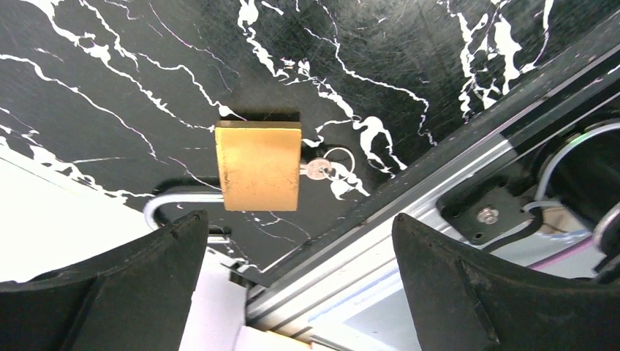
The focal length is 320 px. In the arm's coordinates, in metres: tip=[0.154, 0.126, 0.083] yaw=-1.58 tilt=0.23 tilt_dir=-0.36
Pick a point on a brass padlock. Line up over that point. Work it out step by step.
Brass padlock: at (256, 145)
Spot straight below the gripper: (293, 154)
Gap right in the picture ≈ -0.021 m
Gap up in the picture ≈ 0.007 m
Picture right, in the arm's axes = (cos(yaw), sin(yaw)) = (cos(-1.58), sin(-1.58)) = (-0.009, -1.000)
Picture up, in the arm's axes = (-sin(yaw), cos(yaw)) = (1.000, -0.009)
Move = gap right × picture right + gap up × picture up = -0.021 × (-0.009, -1.000) + 0.007 × (1.000, -0.009) = (0.007, 0.021) m
New position = tip + move = (0.154, 0.126) + (0.007, 0.021) = (0.161, 0.147) m
Distance to move = √(0.007² + 0.021²) = 0.022 m
Lined up already (within 0.02 m)? 0.022 ≥ 0.02, so no
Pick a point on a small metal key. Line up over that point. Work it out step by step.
Small metal key: at (317, 170)
Spot straight below the gripper: (293, 154)
Gap right in the picture ≈ 0.017 m
Gap up in the picture ≈ -0.024 m
Picture right, in the arm's axes = (cos(yaw), sin(yaw)) = (cos(-1.58), sin(-1.58)) = (-0.009, -1.000)
Picture up, in the arm's axes = (-sin(yaw), cos(yaw)) = (1.000, -0.009)
Move = gap right × picture right + gap up × picture up = 0.017 × (-0.009, -1.000) + (-0.024) × (1.000, -0.009) = (-0.024, -0.017) m
New position = tip + move = (0.154, 0.126) + (-0.024, -0.017) = (0.130, 0.109) m
Distance to move = √((-0.024)² + (-0.017)²) = 0.029 m
Lined up already (within 0.02 m)? 0.029 ≥ 0.02, so no
